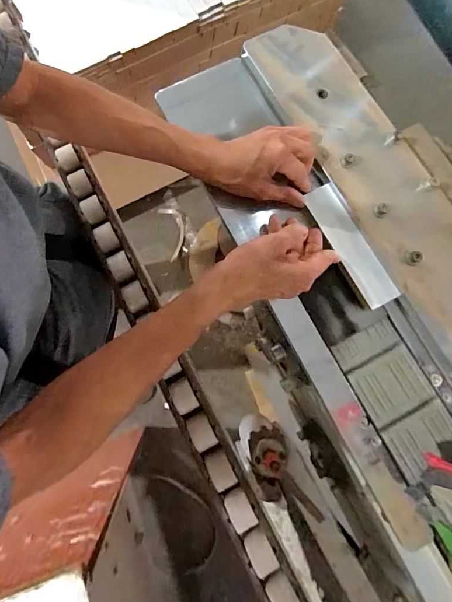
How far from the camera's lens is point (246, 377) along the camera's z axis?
1368mm

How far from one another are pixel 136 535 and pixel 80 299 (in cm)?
63.1

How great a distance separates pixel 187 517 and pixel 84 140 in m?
1.266

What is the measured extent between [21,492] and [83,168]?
0.339 m

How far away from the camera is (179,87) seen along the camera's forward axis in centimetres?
43.5

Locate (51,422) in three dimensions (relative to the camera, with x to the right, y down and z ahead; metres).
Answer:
(-0.157, 0.098, 0.335)

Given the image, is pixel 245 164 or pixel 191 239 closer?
pixel 245 164

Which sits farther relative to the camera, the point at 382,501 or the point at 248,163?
the point at 382,501

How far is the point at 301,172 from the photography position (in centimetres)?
40.2

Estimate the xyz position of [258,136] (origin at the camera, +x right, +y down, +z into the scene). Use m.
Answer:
(0.037, -0.189, 0.378)

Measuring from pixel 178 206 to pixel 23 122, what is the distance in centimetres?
99.2

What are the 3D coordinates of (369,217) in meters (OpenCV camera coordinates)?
(0.164, -0.108, 0.435)

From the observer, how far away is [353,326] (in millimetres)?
461

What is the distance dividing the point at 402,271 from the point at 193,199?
978mm

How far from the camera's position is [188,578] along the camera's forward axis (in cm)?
134.7

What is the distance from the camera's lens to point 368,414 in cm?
45.8

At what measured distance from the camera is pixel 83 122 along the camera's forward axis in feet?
1.147

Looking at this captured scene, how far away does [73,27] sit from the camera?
910 millimetres

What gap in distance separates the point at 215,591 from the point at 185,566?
0.104 meters

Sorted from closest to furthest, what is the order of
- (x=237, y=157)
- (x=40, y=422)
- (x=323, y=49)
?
1. (x=40, y=422)
2. (x=237, y=157)
3. (x=323, y=49)

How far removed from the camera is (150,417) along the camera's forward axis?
4.375 feet

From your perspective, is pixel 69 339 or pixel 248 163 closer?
pixel 248 163

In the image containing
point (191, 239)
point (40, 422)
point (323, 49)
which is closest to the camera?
point (40, 422)
